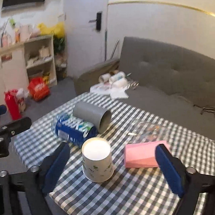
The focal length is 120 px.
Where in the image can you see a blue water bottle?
[73, 129]

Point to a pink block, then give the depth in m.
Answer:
[143, 154], 0.236 m

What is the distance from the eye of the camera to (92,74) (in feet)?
3.492

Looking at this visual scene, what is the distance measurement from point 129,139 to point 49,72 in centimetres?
192.7

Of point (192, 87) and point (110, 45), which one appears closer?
point (192, 87)

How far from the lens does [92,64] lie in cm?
166.4

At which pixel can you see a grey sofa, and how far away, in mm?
(173, 80), 960 mm

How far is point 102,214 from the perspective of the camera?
16.7 cm

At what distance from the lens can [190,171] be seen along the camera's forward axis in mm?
63

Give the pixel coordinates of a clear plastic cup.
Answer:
(149, 132)

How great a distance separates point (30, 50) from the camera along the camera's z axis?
140.3 centimetres

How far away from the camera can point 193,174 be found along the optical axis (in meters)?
0.059

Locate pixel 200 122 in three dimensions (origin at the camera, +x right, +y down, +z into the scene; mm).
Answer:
(654, 102, 687)

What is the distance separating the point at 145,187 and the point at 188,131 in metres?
0.257

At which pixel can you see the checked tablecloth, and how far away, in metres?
(133, 200), 0.194 metres

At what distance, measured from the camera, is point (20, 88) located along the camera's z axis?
1.321 metres

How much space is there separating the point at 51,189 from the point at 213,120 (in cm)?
106.4

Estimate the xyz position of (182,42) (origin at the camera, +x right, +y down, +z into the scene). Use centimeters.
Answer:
(67.5, -60.2, 86.6)

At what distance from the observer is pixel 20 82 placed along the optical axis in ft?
4.236

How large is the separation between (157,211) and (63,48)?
85.53 inches

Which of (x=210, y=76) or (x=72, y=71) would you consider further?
(x=72, y=71)

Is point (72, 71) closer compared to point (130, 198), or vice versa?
point (130, 198)

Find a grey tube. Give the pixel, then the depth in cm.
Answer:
(92,116), 32.3 cm
